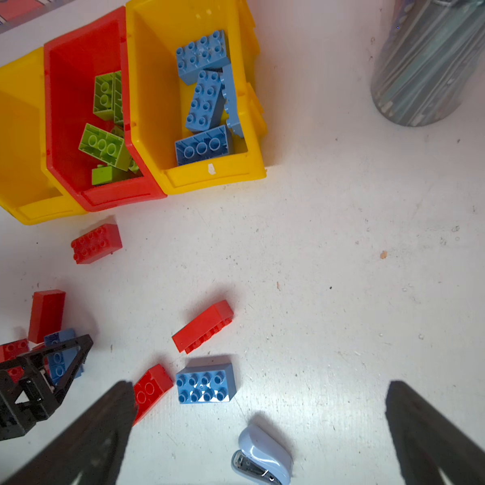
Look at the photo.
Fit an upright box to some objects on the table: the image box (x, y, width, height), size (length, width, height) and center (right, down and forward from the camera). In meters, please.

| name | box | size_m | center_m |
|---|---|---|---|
| red toy brick | [172, 300, 61, 54] | [0.065, 0.024, 0.032] | [-0.039, 0.087, 0.308] |
| red toy brick | [71, 224, 51, 40] | [0.065, 0.034, 0.024] | [-0.191, 0.004, 0.377] |

